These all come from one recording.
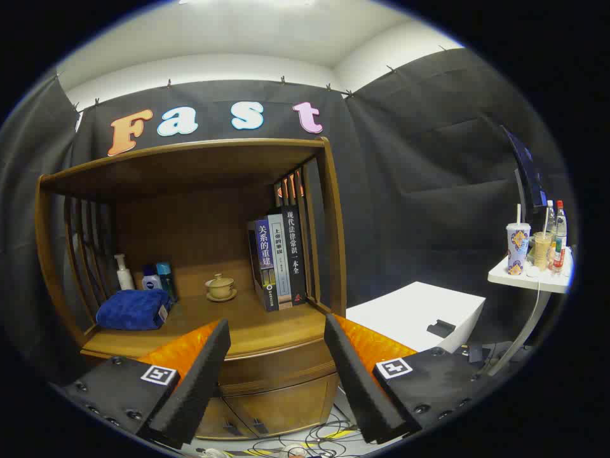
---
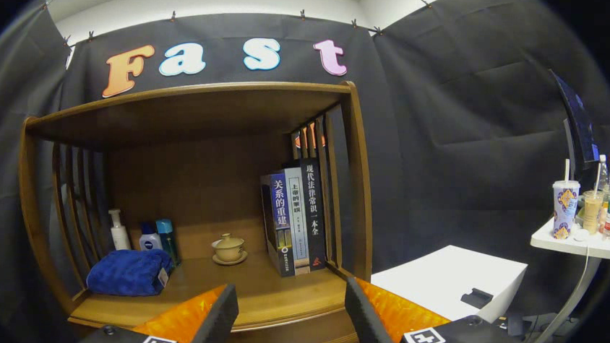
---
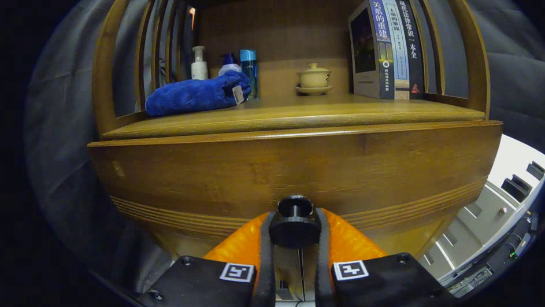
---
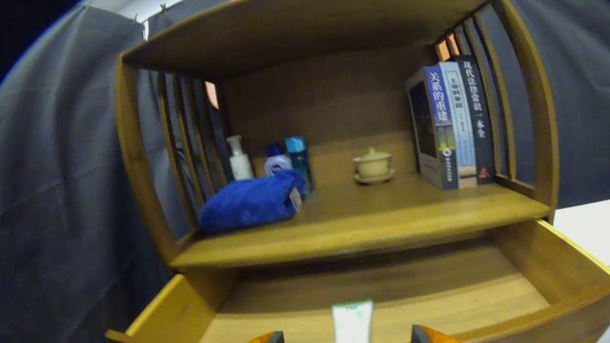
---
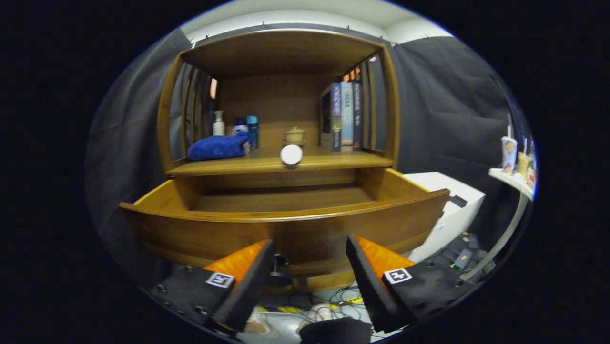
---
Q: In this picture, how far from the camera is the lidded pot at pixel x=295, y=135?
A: 593 mm
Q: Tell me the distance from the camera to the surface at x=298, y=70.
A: 556 mm
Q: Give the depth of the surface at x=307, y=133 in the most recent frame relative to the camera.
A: 702 mm
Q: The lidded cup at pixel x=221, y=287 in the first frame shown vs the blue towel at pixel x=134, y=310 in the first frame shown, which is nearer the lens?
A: the blue towel
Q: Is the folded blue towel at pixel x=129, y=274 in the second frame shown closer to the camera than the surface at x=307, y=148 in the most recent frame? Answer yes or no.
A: yes
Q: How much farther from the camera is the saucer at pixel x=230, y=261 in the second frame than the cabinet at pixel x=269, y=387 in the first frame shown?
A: 269 mm
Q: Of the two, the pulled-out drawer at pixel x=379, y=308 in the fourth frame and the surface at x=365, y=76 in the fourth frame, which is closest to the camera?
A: the pulled-out drawer at pixel x=379, y=308 in the fourth frame
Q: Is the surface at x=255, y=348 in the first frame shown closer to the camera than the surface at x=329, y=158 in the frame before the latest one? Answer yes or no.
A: yes
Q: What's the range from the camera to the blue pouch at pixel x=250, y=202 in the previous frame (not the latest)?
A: 472 mm
